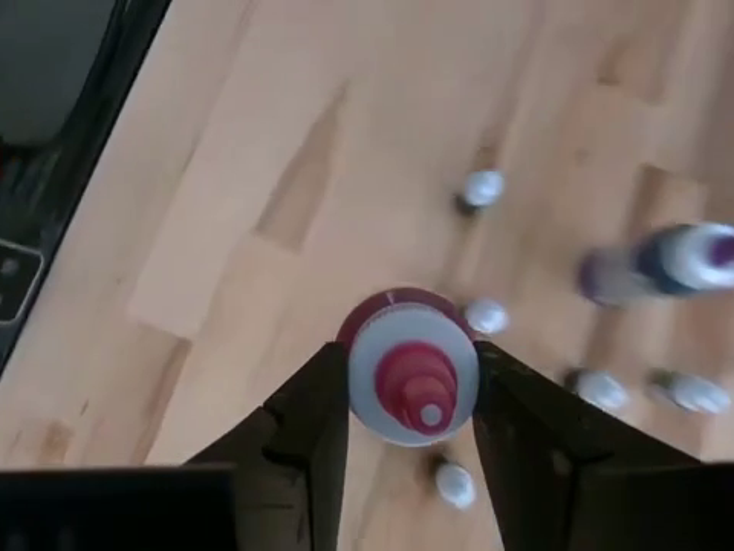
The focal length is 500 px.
how much further back is the point at (94, 198) compared to the white shoulder at (366, 375)
[cm] Tell me briefly.
Approximately 20.2 cm.
What's the camera depth reading for the point at (168, 257) in cm? Tell me briefly.
Roughly 29.6 cm from the viewpoint.
How far into the scene is the point at (370, 176), counting from the camera in cm? Tell me briefly.
30.8 cm from the camera.
